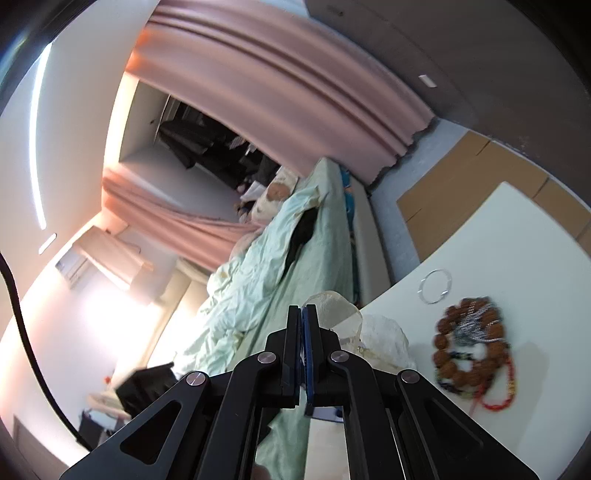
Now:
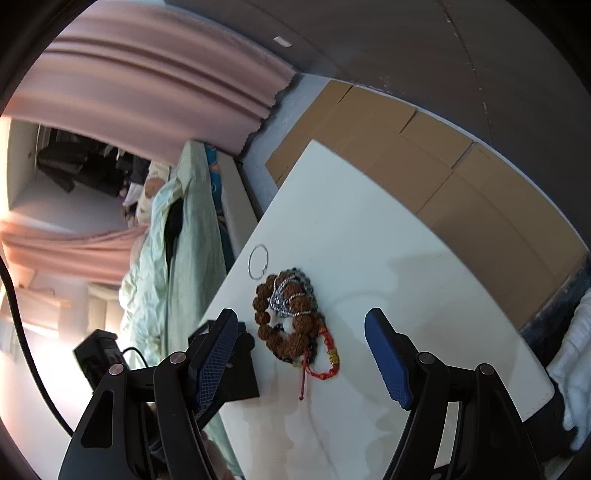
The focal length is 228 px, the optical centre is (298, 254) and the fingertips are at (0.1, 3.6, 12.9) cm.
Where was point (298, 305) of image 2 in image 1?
[497, 331]
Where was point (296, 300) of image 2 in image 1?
[496, 325]
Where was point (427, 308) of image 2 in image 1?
out of view
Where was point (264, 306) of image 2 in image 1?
[447, 330]
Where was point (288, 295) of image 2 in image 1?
[487, 321]
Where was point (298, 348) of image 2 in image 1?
[481, 376]
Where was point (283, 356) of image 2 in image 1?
[458, 385]
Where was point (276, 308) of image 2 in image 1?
[464, 333]
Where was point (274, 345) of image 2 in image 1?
[451, 372]
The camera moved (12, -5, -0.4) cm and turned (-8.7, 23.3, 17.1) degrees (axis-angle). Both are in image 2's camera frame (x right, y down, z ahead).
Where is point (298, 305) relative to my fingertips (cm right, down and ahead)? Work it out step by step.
Match in image 1: (497, 331)
Lens distortion: too large to triangulate
Depth ~ 21.0 cm
Right of the camera = (x - centre x) * depth / focal length = (298 - 298) * 21.0 / 228 = 0.0 cm
Down from the camera = (y - centre y) * depth / focal length = (305 - 254) * 21.0 / 228 = 4.7 cm
From the fingertips = (right, down, depth) - fingertips = (0.0, 4.7, 21.0) - (0.1, 3.6, 12.9) = (-0.1, 1.1, 8.1) cm
Would closing now pinch that exact spot? no
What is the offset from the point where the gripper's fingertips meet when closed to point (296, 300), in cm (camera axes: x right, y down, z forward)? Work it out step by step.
Match in image 1: (496, 325)
Lens distortion: too large to triangulate
Depth ~ 21.4 cm
Right of the camera = (x - centre x) * depth / focal length = (296 - 298) * 21.4 / 228 = -0.2 cm
Down from the camera = (y - centre y) * depth / focal length = (300 - 254) * 21.4 / 228 = 4.3 cm
From the fingertips = (right, down, depth) - fingertips = (-0.2, 4.3, 21.4) - (0.1, 3.6, 12.9) = (-0.3, 0.7, 8.5) cm
Would closing now pinch that exact spot? no
